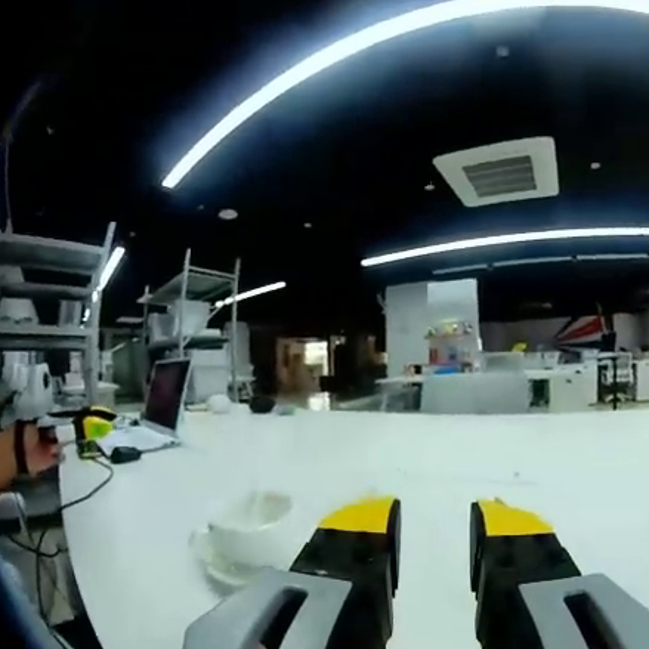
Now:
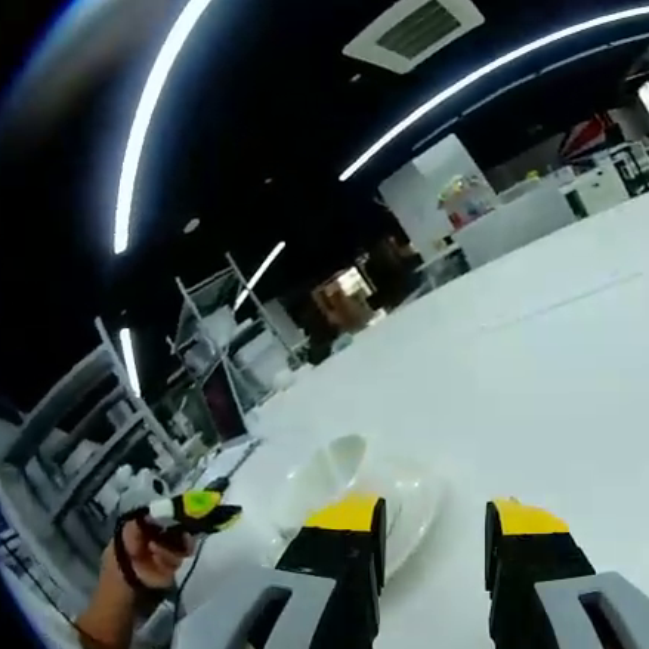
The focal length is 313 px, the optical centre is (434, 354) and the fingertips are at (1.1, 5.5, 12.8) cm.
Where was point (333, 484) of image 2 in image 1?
[250, 521]
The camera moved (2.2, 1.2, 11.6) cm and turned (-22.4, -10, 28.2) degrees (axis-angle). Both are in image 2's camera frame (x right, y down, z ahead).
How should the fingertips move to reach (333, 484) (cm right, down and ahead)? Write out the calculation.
Same point in image 1: (250, 521)
Lens distortion: too large to triangulate
Estimated depth: about 23.4 cm
Right of the camera: about -8.4 cm
Down from the camera: about 10.8 cm
Offset = (right, down, depth) - fingertips = (-8.4, 10.8, 23.4) - (1.1, 5.5, 12.8) = (-9.5, 5.3, 10.6) cm
Between the fingers? no
